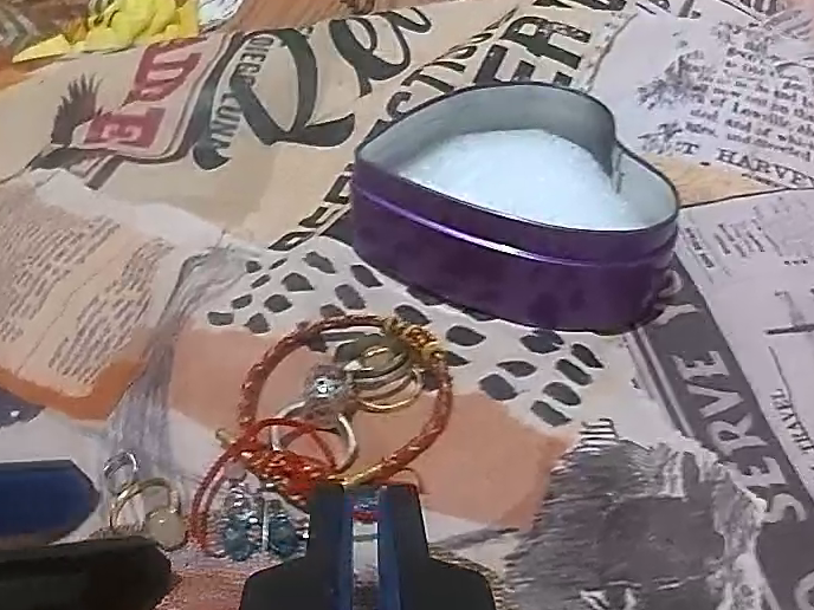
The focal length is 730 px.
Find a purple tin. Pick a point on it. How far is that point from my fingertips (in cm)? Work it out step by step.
Where the fingertips would meet: at (354, 530), depth ≈ 12.9 cm
Purple tin: at (493, 265), depth ≈ 20.5 cm
Ahead = object depth - fingertip depth = 20.5 - 12.9 = 7.6 cm
Right of the fingertips ≈ 4.0 cm
Down from the fingertips ≈ -5.4 cm
Straight-line distance = √(ahead² + right² + down²) = √(7.6² + 4.0² + (-5.4)²) = 10.1 cm
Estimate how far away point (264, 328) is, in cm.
21.4
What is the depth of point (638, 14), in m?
0.334
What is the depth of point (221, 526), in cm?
16.2
